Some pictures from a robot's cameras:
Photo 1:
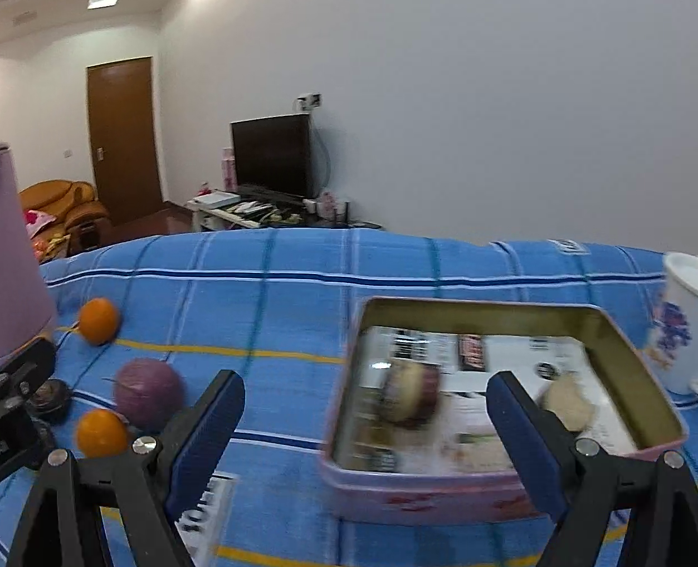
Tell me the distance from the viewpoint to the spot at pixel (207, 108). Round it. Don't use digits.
two hundred forty-nine centimetres
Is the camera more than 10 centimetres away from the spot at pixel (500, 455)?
yes
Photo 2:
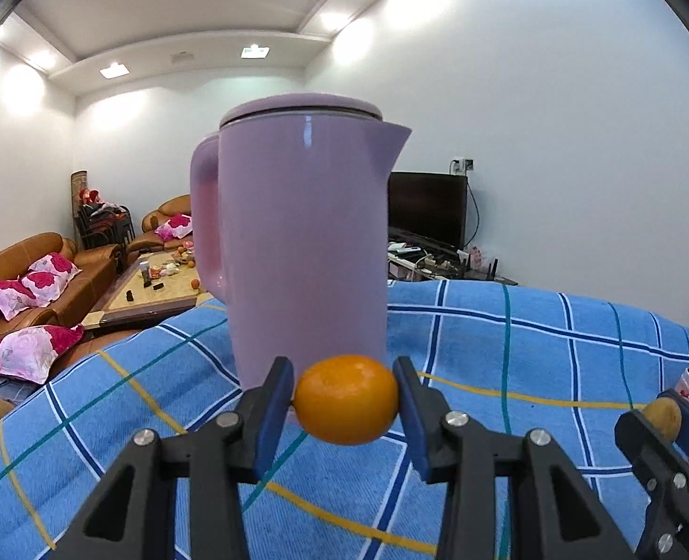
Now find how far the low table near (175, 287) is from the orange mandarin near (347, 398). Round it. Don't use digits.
one hundred fifty-four centimetres
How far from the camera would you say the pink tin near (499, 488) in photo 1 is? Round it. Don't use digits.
twelve centimetres
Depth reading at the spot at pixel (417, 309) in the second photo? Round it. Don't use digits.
thirty-one centimetres
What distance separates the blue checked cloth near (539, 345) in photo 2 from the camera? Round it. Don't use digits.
twenty-four centimetres
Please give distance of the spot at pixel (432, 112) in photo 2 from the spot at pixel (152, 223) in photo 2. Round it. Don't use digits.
three hundred twenty centimetres
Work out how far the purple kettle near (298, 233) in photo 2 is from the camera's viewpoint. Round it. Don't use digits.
sixteen centimetres
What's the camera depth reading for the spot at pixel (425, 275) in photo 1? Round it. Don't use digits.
thirty centimetres
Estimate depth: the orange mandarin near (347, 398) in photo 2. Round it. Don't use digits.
nine centimetres
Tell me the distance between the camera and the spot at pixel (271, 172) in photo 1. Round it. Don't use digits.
one hundred eighty-seven centimetres
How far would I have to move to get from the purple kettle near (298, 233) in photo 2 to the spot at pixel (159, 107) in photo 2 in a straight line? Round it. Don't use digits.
four hundred forty-eight centimetres
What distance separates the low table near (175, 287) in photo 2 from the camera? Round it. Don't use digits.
one hundred thirty-four centimetres
